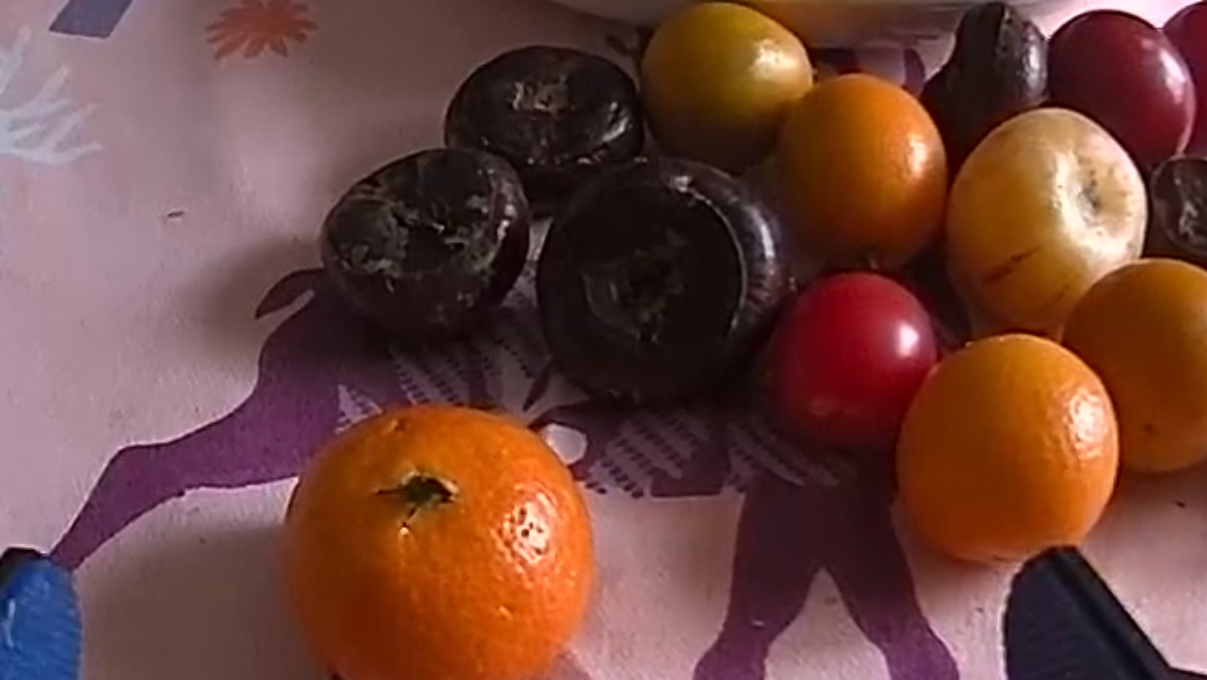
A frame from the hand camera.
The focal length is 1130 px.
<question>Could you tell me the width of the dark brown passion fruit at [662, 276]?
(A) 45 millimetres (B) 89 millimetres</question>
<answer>A</answer>
